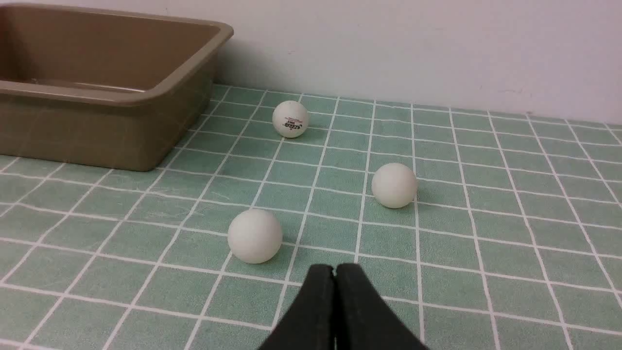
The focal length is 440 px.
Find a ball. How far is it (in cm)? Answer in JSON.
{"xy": [394, 181], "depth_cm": 37.8}
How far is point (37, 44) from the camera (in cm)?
54.6
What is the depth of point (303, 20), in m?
0.541
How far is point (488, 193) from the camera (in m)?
0.430
